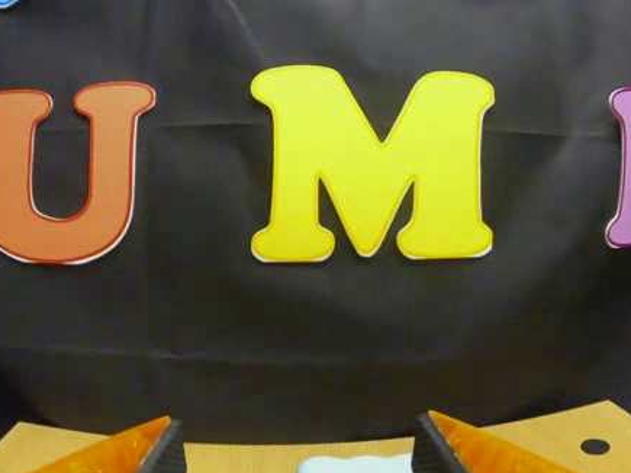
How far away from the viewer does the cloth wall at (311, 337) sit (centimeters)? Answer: I'd say 63.0 cm.
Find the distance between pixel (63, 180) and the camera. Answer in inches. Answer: About 23.1 in from the camera.
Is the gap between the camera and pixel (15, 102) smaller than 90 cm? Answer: yes
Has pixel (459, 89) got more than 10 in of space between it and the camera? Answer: yes
